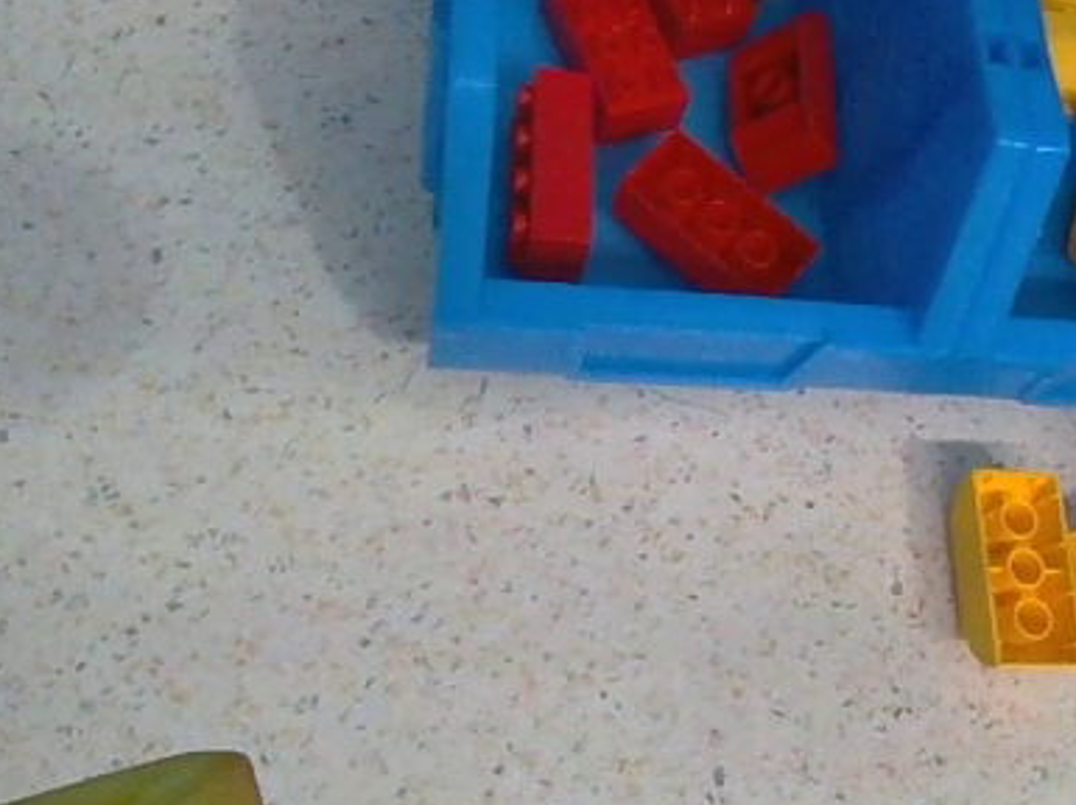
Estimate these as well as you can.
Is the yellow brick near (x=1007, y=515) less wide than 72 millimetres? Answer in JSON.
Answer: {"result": true}
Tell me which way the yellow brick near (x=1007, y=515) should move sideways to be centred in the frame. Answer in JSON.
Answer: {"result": "left"}
